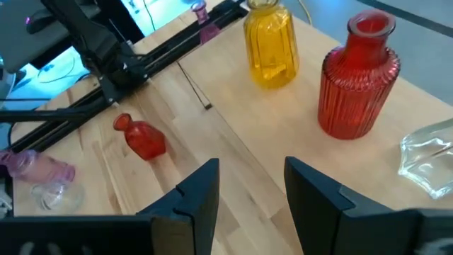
What left-right shift would put the TCP in line with the red vase @ [361, 64]?
(1) right by 0.091 m (2) left by 0.091 m
1
What's the left-right and up-down distance between where the gripper is pointing and the yellow vase @ [272, 54]?
(1) right by 0.038 m, then down by 0.041 m (2) left by 0.038 m, then down by 0.041 m (3) left by 0.038 m, then up by 0.041 m (4) right by 0.038 m, then up by 0.041 m
4
Determine the axial distance between the fingertips and the red vase @ [361, 64].
(1) 0.903 m (2) 0.416 m (3) 0.192 m (4) 0.088 m
4
How much does the wrist need to advance for the fingertips to be even with the yellow vase @ [272, 54]?
(1) 0.189 m (2) 0.134 m
1
